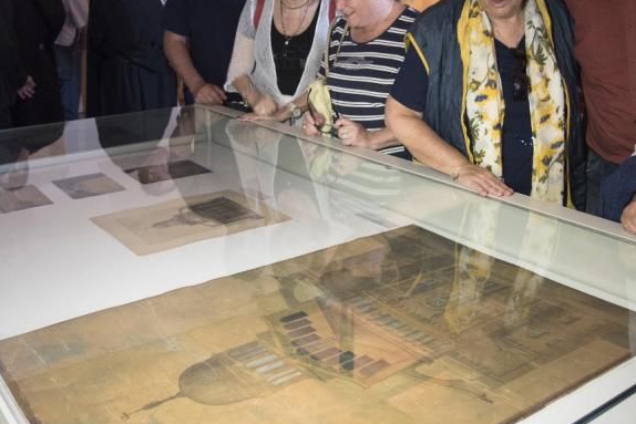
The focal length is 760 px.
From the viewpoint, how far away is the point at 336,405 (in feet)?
3.32

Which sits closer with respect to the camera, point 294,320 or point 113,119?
point 294,320

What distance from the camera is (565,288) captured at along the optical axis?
1.33m

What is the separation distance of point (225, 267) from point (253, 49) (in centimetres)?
155

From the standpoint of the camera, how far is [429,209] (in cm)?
171

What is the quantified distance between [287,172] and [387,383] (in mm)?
1076

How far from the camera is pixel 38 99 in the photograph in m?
5.06

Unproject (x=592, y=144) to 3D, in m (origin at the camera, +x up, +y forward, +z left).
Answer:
(0.19, 2.13, -0.77)

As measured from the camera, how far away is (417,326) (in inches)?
47.5

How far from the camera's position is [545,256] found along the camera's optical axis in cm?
144

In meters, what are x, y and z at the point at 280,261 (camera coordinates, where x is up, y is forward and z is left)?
(-0.10, 1.47, 0.07)

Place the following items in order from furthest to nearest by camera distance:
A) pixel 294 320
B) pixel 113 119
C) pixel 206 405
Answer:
pixel 113 119 → pixel 294 320 → pixel 206 405

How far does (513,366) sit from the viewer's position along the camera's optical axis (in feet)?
3.60

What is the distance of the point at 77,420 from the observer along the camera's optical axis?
3.26ft

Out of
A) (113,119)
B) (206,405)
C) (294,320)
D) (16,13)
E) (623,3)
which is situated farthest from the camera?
(16,13)

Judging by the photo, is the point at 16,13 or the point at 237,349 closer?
the point at 237,349

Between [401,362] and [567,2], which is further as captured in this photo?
[567,2]

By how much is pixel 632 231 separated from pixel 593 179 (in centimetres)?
68

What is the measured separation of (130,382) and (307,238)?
1.99 feet

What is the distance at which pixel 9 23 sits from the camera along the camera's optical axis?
4092mm

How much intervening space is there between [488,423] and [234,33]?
8.58 feet

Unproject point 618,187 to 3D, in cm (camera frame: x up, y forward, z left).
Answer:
(6, 169, -67)

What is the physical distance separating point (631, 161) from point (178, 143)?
136 cm
